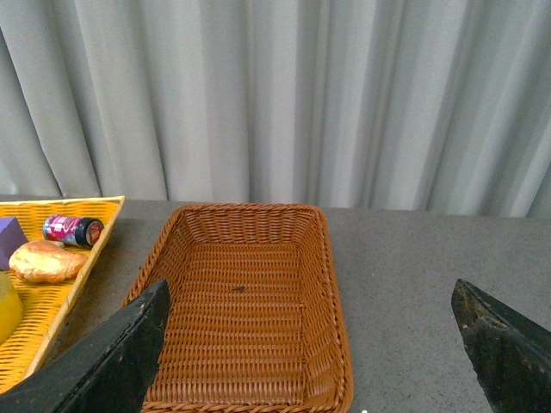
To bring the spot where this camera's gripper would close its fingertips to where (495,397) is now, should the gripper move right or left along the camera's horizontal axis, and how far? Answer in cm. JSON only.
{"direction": "right", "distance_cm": 4.5}

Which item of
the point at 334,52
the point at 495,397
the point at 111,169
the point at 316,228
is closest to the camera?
the point at 495,397

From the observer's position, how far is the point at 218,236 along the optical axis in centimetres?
56.8

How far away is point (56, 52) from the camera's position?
1.882 feet

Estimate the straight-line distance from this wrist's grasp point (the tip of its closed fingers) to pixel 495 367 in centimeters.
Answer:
5.1

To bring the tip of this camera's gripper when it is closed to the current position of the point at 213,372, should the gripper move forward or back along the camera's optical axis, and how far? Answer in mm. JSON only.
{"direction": "forward", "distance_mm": 265}

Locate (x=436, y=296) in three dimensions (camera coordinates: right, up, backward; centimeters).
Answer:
(22.9, -12.3, -48.7)

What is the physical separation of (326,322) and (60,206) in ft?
1.62

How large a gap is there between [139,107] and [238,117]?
176mm

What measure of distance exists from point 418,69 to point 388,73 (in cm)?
5.1

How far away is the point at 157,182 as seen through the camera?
695mm

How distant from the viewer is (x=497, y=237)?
2.045 feet

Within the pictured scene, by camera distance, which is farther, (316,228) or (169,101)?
(169,101)

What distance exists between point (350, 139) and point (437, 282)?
29.0 centimetres

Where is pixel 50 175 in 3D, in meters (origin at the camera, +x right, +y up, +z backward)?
(-0.466, 0.072, -0.703)

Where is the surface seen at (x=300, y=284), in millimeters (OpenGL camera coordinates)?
(35, -103, -481)

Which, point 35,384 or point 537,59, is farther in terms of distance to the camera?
point 537,59

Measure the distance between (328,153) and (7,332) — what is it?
56.5cm

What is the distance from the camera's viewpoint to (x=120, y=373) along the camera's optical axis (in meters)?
0.07

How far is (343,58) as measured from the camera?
57.9cm

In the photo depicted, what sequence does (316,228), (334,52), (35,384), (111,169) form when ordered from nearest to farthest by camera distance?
(35,384) → (316,228) → (334,52) → (111,169)

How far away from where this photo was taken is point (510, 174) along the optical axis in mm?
663

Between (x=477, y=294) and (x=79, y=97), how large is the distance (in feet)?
2.35

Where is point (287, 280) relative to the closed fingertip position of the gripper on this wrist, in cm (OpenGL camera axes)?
(0.8, -7.8, -38.9)

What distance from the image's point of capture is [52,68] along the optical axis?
57.7cm

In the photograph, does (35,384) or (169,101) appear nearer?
(35,384)

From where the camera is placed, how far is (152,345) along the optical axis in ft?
0.29
